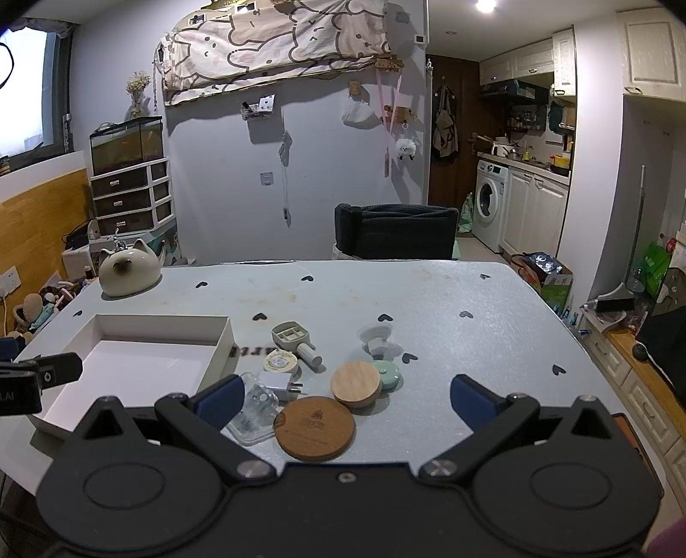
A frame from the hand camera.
What is the range offset of the cream cat-shaped pot at (129,273) behind the empty white box at (142,326)? Answer in centimeters. -> 13.6 cm.
What is the range offset of the table at (429,292) behind the large wooden coaster at (315,428)? Answer in centimeters. -> 30.1 cm.
What is the range offset of the beige scoop at (294,337) behind the wooden lid at (356,383)? Answer in centimeters. -> 10.8 cm.
What is the range offset of the spot at pixel (522,90) behind the white plug at (275,382)? Answer in centimeters. -> 169.0 cm.
How far into the scene is the round tape at (281,362), counting from the camera? Answer in centimeters. -> 45.1 cm.
How far away does the mint disc at (388,374) sit from the point where this was shot? Answer in centimeters. -> 43.3 cm.
Can you tell me which is farther away, the spot at pixel (461,186) or the dark chair at (395,232)? -> The spot at pixel (461,186).
distance from camera to the spot at pixel (311,256)? Answer in centimeters. -> 141.4 cm.
